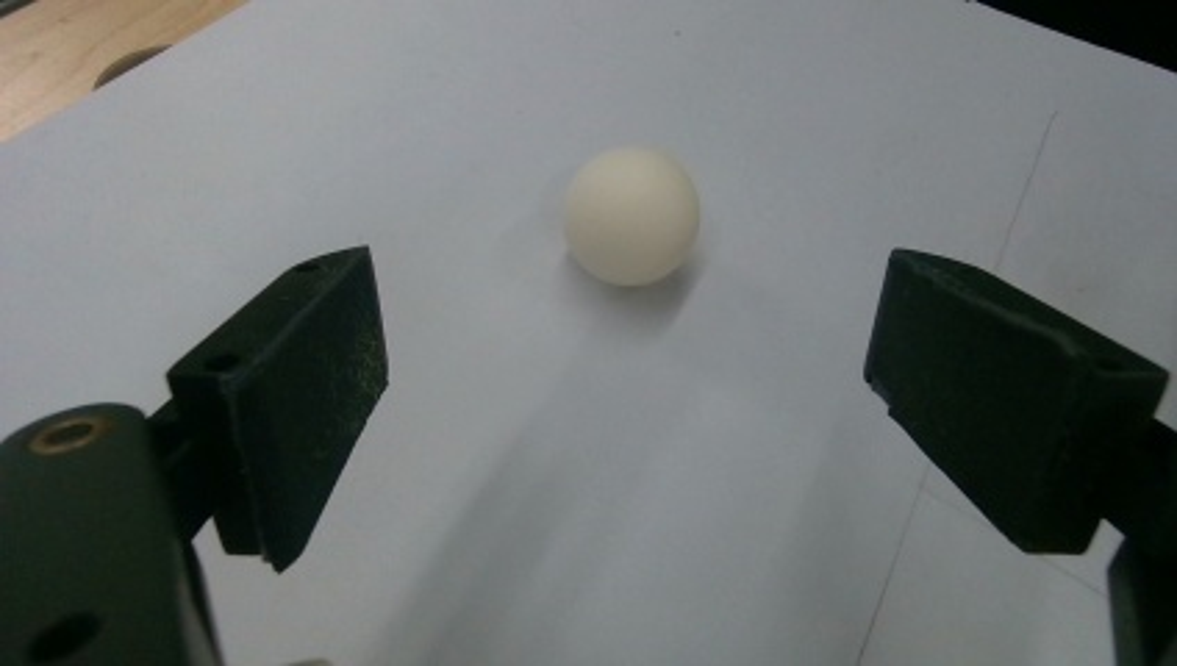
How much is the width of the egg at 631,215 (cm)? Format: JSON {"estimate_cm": 3.7}
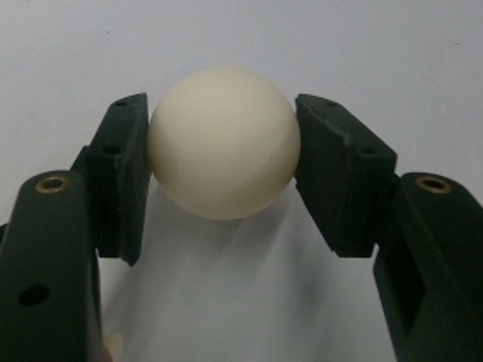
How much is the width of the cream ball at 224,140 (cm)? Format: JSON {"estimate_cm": 3.5}
